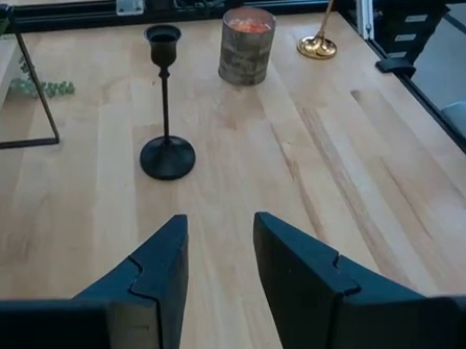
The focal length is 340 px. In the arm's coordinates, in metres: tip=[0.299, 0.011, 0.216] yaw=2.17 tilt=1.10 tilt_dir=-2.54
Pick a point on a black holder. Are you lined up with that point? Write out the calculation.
Black holder: at (168, 152)
Going straight down, the gripper lands: below the picture
Gap right in the picture ≈ -0.035 m
Gap up in the picture ≈ 0.237 m
Picture right, in the arm's axes = (cos(yaw), sin(yaw)) = (cos(2.17), sin(2.17)) = (-0.564, 0.826)
Picture up, in the arm's axes = (-sin(yaw), cos(yaw)) = (-0.826, -0.564)
Move = gap right × picture right + gap up × picture up = -0.035 × (-0.564, 0.826) + 0.237 × (-0.826, -0.564) = (-0.176, -0.163) m
New position = tip + move = (0.299, 0.011) + (-0.176, -0.163) = (0.123, -0.152) m
Distance to move = √((-0.176)² + (-0.163)²) = 0.240 m
Lined up (within 0.02 m)? 0.240 ≥ 0.02, so no
